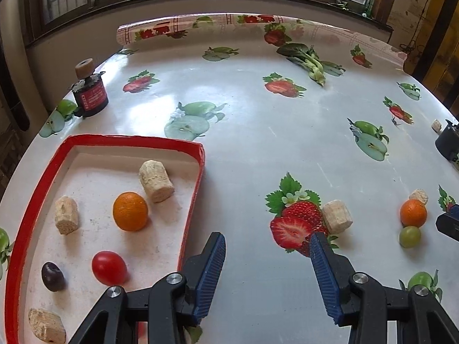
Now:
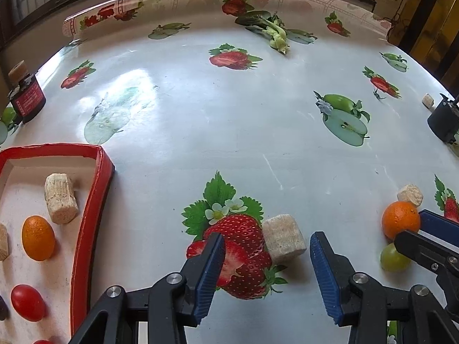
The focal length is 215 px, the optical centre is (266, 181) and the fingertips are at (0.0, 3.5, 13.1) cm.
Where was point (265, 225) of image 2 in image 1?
[326, 206]
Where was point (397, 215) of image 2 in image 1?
[410, 207]
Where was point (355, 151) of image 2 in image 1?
[378, 164]
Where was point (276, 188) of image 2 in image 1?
[328, 185]
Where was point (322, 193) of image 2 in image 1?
[358, 191]
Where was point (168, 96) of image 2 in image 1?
[239, 112]
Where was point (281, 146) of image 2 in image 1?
[328, 158]
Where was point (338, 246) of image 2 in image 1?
[370, 227]
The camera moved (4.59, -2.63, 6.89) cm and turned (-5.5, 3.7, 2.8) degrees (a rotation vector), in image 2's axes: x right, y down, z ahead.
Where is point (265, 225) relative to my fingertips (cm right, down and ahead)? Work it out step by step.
Same point in image 1: (326, 206)
Lens distortion: small
With the camera's turn undone = (326, 206) rotated by (5.5, -3.7, -2.8) degrees = (312, 182)
Parallax in x = 312 - 265 = 47 px
Pixels from centre = 312 - 266 = 46 px
Depth = (focal length * move right - pixels from centre * move ahead) / parallax = (215 * 4.59 - 46 * 6.89) / 47 = (986.85 - 316.94) / 47 = 669.91 / 47 = 14.3 cm
Right of the camera = (x - centre x) * depth / focal length = (265 - 266) * 14.3 / 215 = -0.1 cm
Down from the camera = (y - centre y) * depth / focal length = (225 - 181) * 14.3 / 215 = 2.9 cm
Offset = (right, down, depth) - fingertips = (-0.1, 2.9, 14.3) - (0.0, 3.5, 13.1) = (-0.1, -0.6, 1.2) cm
Would the fingertips close on that exact spot? maybe
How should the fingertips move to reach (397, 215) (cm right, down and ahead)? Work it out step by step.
Same point in image 1: (410, 207)
Lens distortion: large, but it mostly cancels out here
With the camera's turn undone = (410, 207) rotated by (5.5, -3.7, -2.8) degrees = (391, 179)
Parallax in y = 179 - 215 = -36 px
Pixels from centre = 179 - 181 = -2 px
Depth = (focal length * move down - pixels from centre * move ahead) / parallax = (215 * (-2.63) - (-2) * 6.89) / (-36) = (-565.45 - (-13.78)) / (-36) = -551.67 / (-36) = 15.3 cm
Right of the camera ~ 10.9 cm
Down from the camera ~ 2.8 cm
Offset = (right, down, depth) - fingertips = (10.9, 2.8, 15.3) - (0.0, 3.5, 13.1) = (10.9, -0.7, 2.2) cm
Would the fingertips close on that exact spot? no
